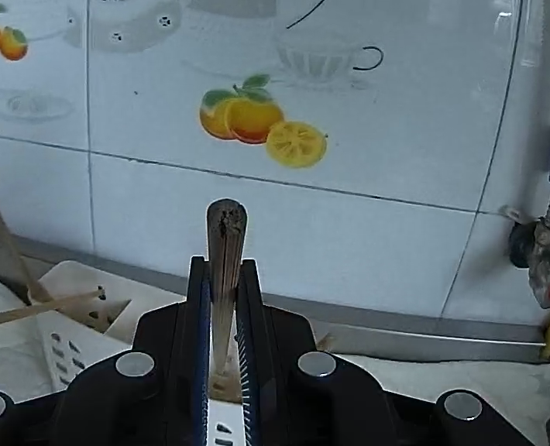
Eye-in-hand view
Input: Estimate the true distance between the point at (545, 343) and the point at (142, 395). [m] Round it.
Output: The point at (142, 395) lies at a distance from the point at (545, 343) of about 0.44m.
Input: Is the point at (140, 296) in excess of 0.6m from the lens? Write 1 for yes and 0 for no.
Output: 0
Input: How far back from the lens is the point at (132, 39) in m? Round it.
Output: The point at (132, 39) sits 0.34m from the camera.
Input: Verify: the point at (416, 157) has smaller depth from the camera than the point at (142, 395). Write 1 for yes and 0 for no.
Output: 0
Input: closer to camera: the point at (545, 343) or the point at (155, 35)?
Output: Checking the point at (545, 343) against the point at (155, 35), the one with less depth is the point at (155, 35).
